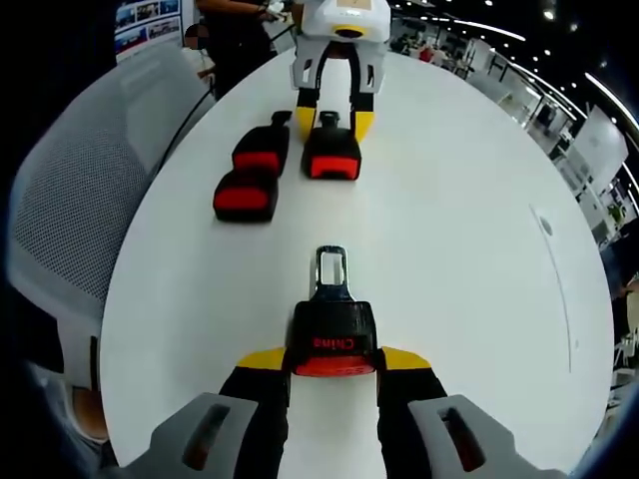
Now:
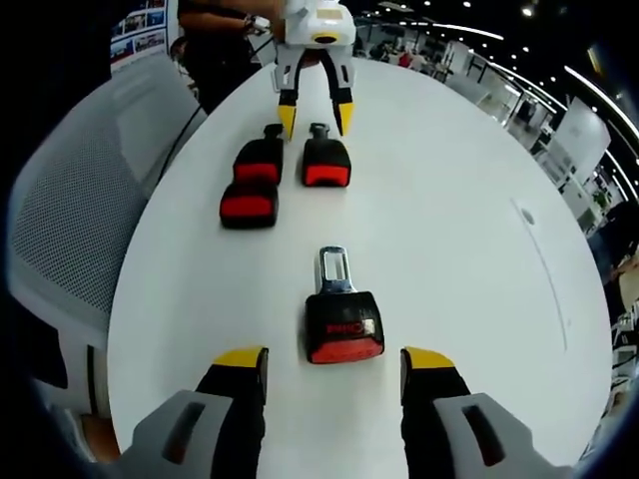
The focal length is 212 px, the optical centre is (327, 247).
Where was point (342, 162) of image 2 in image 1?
[352, 153]
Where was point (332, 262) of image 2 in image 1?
[330, 264]
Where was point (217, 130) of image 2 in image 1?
[224, 117]
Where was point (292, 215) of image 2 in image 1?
[292, 208]
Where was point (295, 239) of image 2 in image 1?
[293, 235]
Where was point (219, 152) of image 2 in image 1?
[223, 139]
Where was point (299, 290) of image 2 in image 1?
[292, 293]
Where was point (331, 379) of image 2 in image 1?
[319, 392]
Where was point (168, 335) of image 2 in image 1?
[157, 329]
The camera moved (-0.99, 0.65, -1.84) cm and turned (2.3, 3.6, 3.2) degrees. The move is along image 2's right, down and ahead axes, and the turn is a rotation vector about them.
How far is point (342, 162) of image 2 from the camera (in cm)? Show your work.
In image 1: (352, 153)
Lens distortion: too large to triangulate
Estimated depth: about 20.9 cm
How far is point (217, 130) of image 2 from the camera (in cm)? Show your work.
In image 1: (224, 117)
Lens distortion: too large to triangulate
Estimated depth: about 28.6 cm
